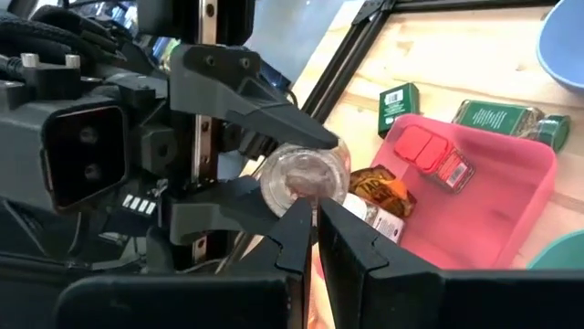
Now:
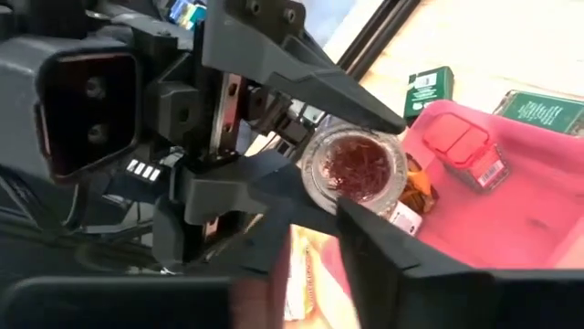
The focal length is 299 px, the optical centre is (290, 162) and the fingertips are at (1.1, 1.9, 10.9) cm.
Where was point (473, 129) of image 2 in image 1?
[434, 137]
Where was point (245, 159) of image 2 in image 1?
[225, 185]
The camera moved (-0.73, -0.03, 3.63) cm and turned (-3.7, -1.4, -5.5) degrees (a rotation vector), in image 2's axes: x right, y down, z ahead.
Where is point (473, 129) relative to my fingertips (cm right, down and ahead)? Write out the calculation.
Match in image 1: (434, 137)
Lens distortion: small
With the camera's turn undone = (434, 137) rotated by (3.7, 1.4, 5.5) degrees = (447, 132)
Parallax in x = 447 - 473 = -26 px
Pixels from centre = 447 - 290 = 157 px
Depth = (focal length * move right - pixels from centre * move ahead) / parallax = (299 * (-0.73) - 157 * 3.63) / (-26) = (-218.27 - 569.91) / (-26) = -788.18 / (-26) = 30.3 cm
Right of the camera ~ 18.8 cm
Down from the camera ~ -3.4 cm
From the fingertips = (right, down, depth) - fingertips = (18.8, -3.4, 30.3) - (1.1, 1.9, 10.9) = (17.7, -5.3, 19.4) cm
Would the fingertips close on that exact spot? no
